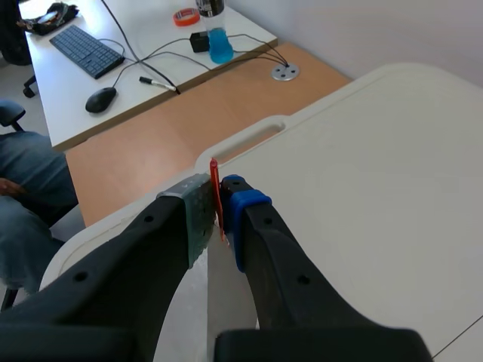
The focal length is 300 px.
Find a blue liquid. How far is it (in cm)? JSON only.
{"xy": [220, 47], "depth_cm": 83.0}
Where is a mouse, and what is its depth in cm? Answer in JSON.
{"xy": [99, 101], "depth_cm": 79.2}
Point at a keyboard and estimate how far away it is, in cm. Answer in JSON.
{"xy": [93, 56], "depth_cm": 96.1}
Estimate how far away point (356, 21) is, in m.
0.621
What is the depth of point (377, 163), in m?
0.320
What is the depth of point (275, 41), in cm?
87.9
